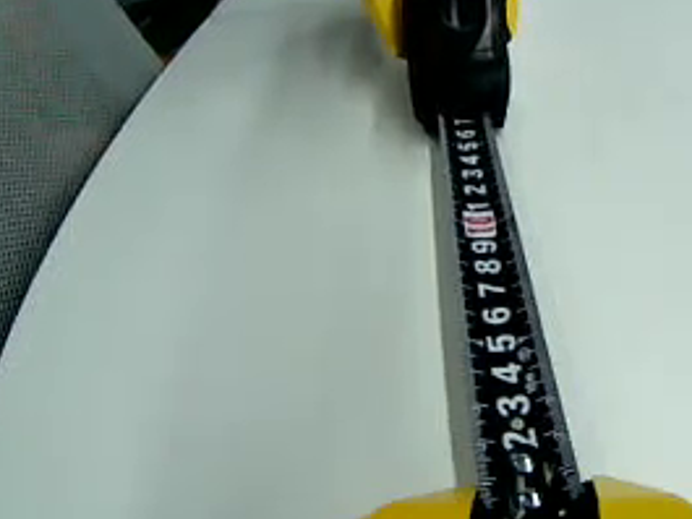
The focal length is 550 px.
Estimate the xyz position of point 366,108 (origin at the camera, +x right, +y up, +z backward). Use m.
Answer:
(0.009, 0.078, -0.281)

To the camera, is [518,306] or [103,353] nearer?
[518,306]

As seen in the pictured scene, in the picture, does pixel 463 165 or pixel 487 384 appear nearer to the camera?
pixel 487 384

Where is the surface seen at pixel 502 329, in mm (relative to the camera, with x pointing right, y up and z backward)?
(43, -20, -151)

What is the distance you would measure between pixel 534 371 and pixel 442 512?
0.058 m

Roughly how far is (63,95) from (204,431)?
267 mm

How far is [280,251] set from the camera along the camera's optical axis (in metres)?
0.218

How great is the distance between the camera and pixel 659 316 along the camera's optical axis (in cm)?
15.2

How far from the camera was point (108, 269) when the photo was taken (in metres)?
0.241

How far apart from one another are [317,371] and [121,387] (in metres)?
0.078

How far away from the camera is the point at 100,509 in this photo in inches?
6.21

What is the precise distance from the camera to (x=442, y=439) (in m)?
0.147

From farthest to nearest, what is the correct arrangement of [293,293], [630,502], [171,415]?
[293,293]
[171,415]
[630,502]

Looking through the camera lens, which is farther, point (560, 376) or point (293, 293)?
point (293, 293)

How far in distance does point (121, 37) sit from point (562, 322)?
15.03 inches

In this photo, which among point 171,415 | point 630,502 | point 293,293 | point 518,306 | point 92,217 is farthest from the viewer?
point 92,217

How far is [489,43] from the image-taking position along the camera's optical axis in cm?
20.9

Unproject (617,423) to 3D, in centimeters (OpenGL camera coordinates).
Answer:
(7.1, -4.7, -13.4)

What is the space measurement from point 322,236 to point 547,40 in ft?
0.630

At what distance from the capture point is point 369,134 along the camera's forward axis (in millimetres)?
262

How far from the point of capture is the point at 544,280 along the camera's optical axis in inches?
6.89

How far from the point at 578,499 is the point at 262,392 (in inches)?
4.04

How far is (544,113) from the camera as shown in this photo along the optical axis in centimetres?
24.3
